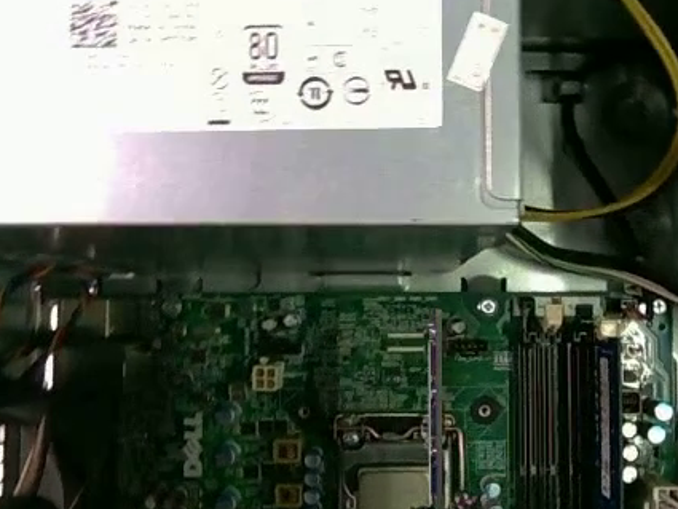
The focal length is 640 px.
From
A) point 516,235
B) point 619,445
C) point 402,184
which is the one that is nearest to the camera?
point 402,184

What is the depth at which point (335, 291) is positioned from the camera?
0.269 m

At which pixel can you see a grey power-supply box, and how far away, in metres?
[212, 55], 0.131 metres

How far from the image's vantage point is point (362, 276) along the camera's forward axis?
271 millimetres

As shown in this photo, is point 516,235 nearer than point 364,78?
No

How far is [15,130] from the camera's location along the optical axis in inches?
5.23

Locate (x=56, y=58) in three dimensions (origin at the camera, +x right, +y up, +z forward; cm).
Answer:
(-5.6, 3.9, 13.3)

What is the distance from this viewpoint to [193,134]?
5.12 inches

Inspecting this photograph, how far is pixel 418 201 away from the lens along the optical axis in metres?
0.125

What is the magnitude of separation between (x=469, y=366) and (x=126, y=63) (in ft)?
0.593

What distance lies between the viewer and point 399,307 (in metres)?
0.264

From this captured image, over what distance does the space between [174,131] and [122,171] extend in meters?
0.013

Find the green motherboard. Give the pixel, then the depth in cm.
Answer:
(246, 375), 26.7 cm

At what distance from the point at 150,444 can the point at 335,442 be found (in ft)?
0.254

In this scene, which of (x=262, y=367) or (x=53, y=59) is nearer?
(x=53, y=59)

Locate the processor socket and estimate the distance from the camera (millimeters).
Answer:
(390, 503), 250 millimeters

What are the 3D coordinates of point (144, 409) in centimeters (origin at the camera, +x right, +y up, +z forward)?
(-8.1, -6.5, 27.0)

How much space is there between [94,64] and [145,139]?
0.018 m

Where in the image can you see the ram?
(436, 406)

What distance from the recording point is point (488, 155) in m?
0.125

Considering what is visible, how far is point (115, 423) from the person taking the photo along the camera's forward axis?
215 mm
